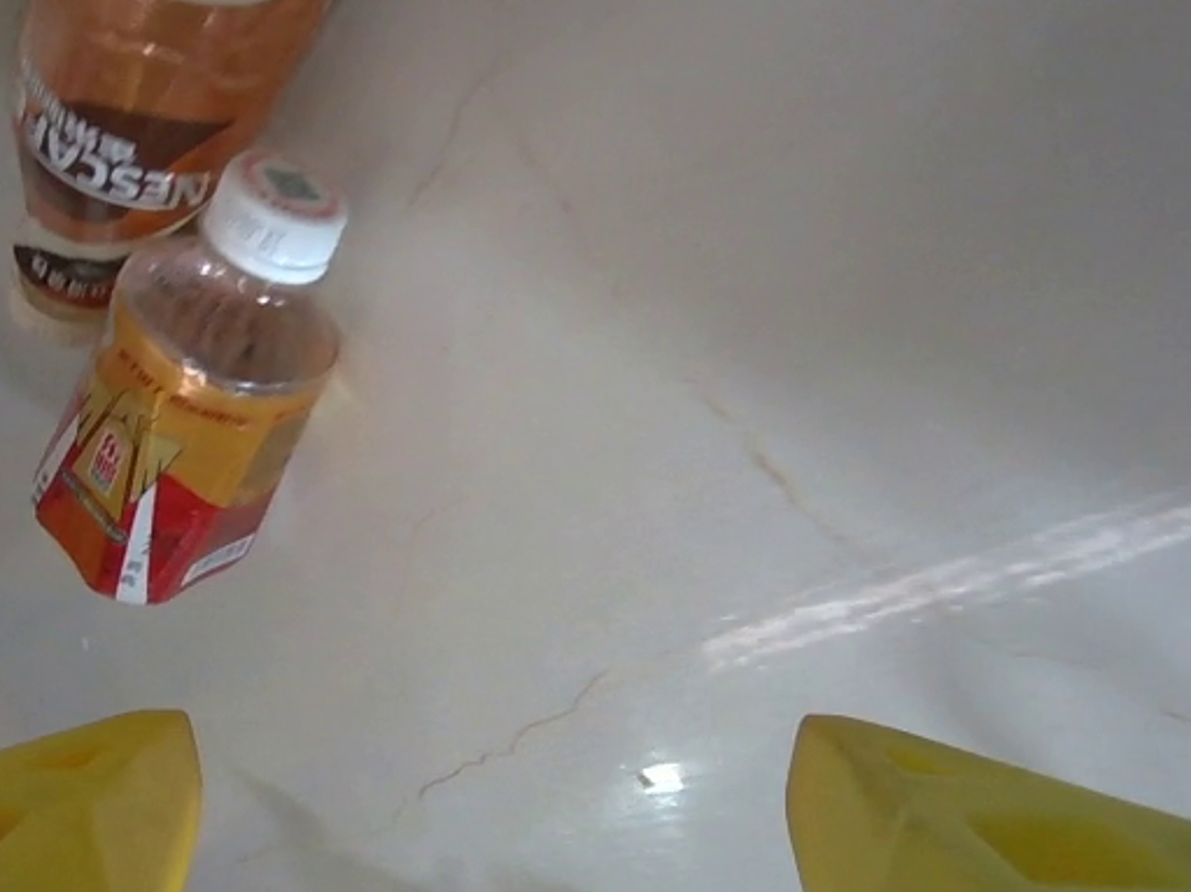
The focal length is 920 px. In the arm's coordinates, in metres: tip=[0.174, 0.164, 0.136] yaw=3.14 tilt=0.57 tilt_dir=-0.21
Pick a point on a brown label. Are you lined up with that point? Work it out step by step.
Brown label: at (161, 85)
Spot straight below the gripper: (808, 418)
Gap right in the image ≈ -0.128 m
Gap up in the image ≈ 0.066 m
Image right, in the arm's axes = (cos(yaw), sin(yaw)) = (cos(3.14), sin(3.14)) = (-1.000, 0.002)
Image up, in the arm's axes = (-sin(yaw), cos(yaw)) = (-0.002, -1.000)
Move = gap right × image right + gap up × image up = -0.128 × (-1.000, 0.002) + 0.066 × (-0.002, -1.000) = (0.128, -0.066) m
New position = tip + move = (0.174, 0.164) + (0.128, -0.066) = (0.302, 0.098) m
Length of the move = √(0.128² + (-0.066)²) = 0.144 m
Lined up (within 0.02 m)? 0.144 ≥ 0.02, so no
